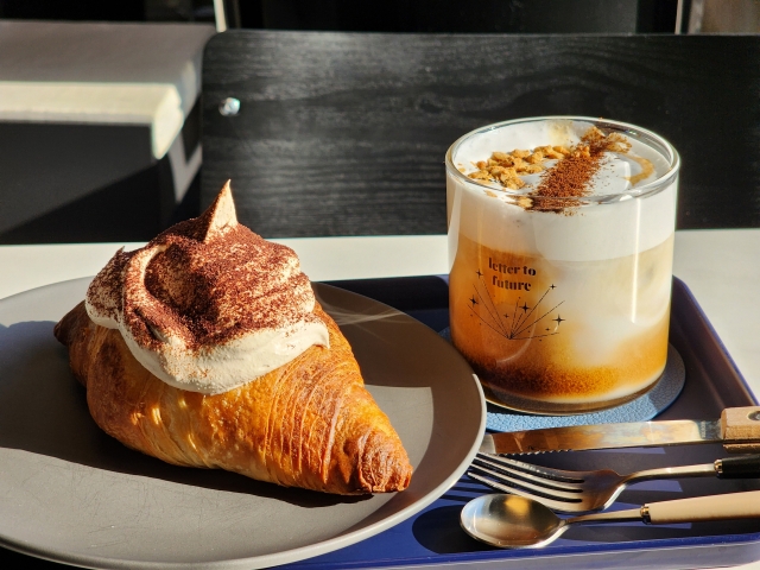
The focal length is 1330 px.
If I'm looking through this camera, how far away is the metal spoon bowl at x=511, y=521?
approx. 42.2 cm
If I'm looking through this camera, how far away is the whipped mocha cream swirl?
approx. 44.9 cm
If I'm looking through this camera, how far away is the glass cup?
approx. 45.7 cm
